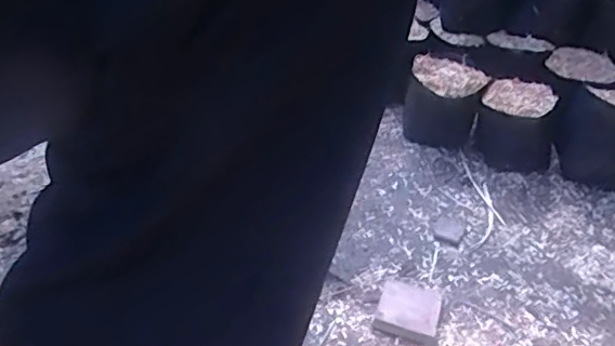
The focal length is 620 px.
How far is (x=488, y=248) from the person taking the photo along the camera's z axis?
685 millimetres

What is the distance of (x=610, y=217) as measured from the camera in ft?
2.46

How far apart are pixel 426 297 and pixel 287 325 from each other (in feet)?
0.95

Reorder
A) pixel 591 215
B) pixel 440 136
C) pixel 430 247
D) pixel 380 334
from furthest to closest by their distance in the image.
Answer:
pixel 440 136 > pixel 591 215 > pixel 430 247 > pixel 380 334

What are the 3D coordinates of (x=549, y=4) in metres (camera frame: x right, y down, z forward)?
(0.344, -0.239, 0.879)

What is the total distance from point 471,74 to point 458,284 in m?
0.30

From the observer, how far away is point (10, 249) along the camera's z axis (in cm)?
61.1

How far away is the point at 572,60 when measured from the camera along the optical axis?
2.736 ft

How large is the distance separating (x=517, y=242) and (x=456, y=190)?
0.334 feet

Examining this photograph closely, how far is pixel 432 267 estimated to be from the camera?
656 mm

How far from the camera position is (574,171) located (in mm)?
804

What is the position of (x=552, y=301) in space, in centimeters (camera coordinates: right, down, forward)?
(25.0, 13.1, 63.1)

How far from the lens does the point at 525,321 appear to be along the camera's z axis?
0.61 metres

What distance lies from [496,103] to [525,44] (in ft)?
0.52

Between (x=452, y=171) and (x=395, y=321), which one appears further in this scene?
(x=452, y=171)

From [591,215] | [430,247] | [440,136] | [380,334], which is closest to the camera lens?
[380,334]

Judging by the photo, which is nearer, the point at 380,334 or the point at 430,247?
the point at 380,334

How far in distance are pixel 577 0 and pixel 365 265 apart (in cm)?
53.0

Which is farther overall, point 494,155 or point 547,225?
point 494,155

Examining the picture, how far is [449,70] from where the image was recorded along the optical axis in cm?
81.0

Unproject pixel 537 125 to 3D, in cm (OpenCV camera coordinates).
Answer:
(29.1, -6.0, 78.2)

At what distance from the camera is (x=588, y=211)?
0.76 m

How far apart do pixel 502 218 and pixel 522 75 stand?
0.718 feet
